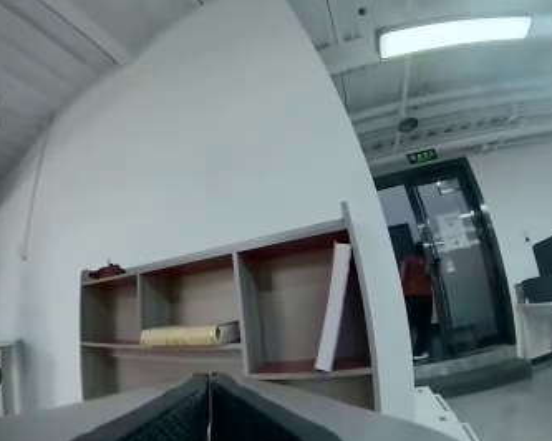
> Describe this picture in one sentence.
A wall shelf with a few items on it stands against a white wall, with a person near a dark-framed glass door to the right and gripper fingers at the bottom edge.
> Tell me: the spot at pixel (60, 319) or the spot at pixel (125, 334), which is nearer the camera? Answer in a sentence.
Weighing the spot at pixel (60, 319) against the spot at pixel (125, 334) for camera distance, the nearer is the spot at pixel (125, 334).
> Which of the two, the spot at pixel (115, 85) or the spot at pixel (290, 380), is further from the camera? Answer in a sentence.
Between the spot at pixel (115, 85) and the spot at pixel (290, 380), the more distant from the lens is the spot at pixel (115, 85).
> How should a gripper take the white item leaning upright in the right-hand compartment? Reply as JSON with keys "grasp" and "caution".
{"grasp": "pinch it across its thin sides, around the middle", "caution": "keep it steady as it comes off the side it leans on, and avoid hitting the shelf walls"}
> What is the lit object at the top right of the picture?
It is a ceiling light.
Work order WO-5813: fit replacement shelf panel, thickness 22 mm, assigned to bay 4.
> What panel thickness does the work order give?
22 mm
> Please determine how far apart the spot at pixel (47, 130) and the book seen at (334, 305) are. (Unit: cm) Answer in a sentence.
As the crow flies, the spot at pixel (47, 130) to the book seen at (334, 305) is 254.0 cm.
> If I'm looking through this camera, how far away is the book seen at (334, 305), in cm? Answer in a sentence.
The distance from the camera to the book seen at (334, 305) is 45.1 cm.
